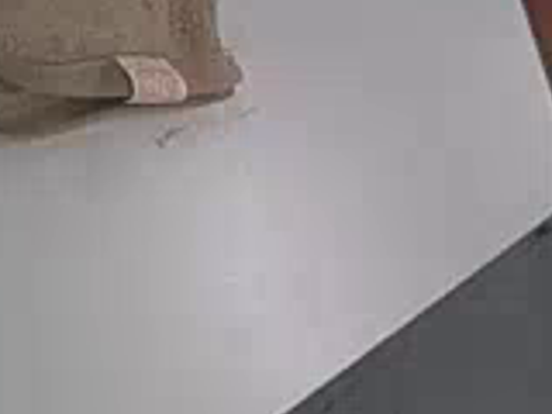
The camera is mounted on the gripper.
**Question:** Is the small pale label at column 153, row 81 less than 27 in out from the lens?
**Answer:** yes

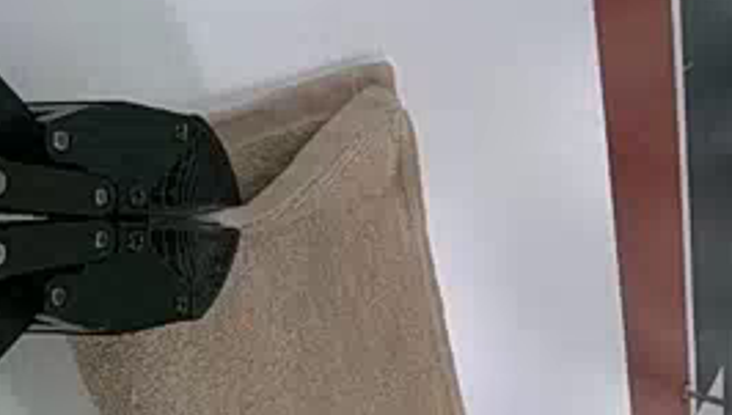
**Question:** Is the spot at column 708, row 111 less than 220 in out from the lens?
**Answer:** yes

